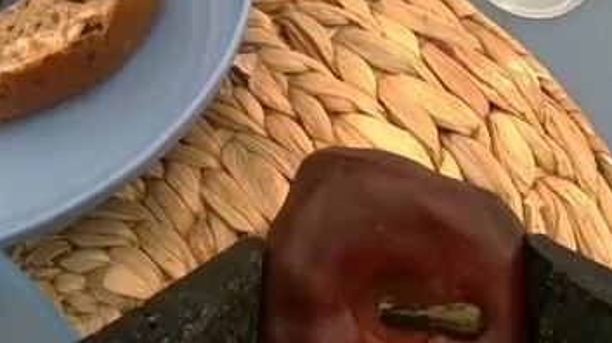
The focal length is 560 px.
(1) From this vantage point, how far off is point 75,0, in inches? Round it.
Solution: 8 inches
(2) What's the distance to the stem @ 436,314 from the camera position, in inches? Round it.
Solution: 4 inches
(3) If I'm looking through this camera, how far away is point 600,44, in inches? Round it.
Solution: 9 inches
(4) depth of point 347,330
Give it in inches. Round it.
Solution: 4 inches
(5) Is point 609,241 in front of the small dark-red fruit @ 394,298, as seen from the camera?
Solution: No
(6) I want to know how far point 351,135 is from the camera. Give it in inches. Round it.
Solution: 8 inches
(7) From where this photo was taken, how far away is point 257,210, in inches? Round it.
Solution: 7 inches
(8) What's the range from the camera to point 123,58, in inches? Round it.
Solution: 8 inches
